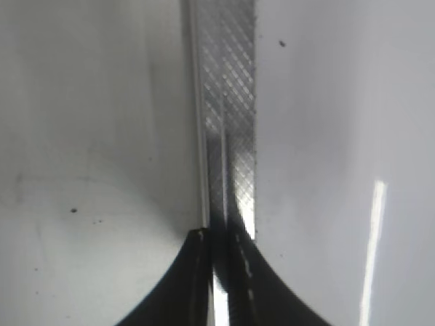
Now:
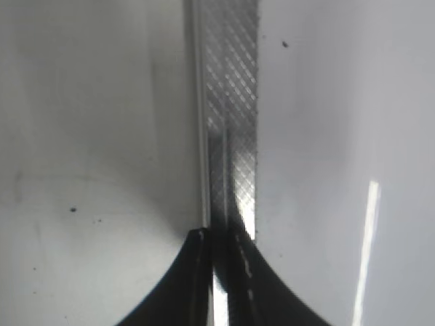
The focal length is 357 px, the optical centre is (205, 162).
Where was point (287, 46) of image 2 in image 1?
[284, 45]
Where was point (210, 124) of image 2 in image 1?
[208, 125]
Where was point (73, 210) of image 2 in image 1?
[74, 211]
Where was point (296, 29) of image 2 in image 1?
[294, 28]
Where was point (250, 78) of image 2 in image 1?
[248, 77]
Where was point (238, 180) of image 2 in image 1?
[237, 180]
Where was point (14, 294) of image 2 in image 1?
[16, 294]
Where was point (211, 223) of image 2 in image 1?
[210, 223]
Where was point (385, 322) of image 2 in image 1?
[388, 322]
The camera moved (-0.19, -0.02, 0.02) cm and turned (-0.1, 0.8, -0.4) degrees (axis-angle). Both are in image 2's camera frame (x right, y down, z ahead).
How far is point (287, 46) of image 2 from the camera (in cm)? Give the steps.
Same point in image 1: (284, 45)
Lens distortion: small
With the camera's turn undone = (284, 45) rotated by (0.1, -0.8, 0.4) degrees = (280, 45)
Disparity in x = 280 − 287 = -7 px, too small to triangulate
Depth ≈ 10.2 cm
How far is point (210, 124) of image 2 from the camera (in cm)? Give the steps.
Same point in image 1: (208, 125)
Lens distortion: small
With the camera's turn undone = (208, 125) rotated by (0.1, -0.8, 0.4) degrees = (203, 124)
Disparity in x = 203 − 210 = -7 px, too small to triangulate
Depth ≈ 10.6 cm
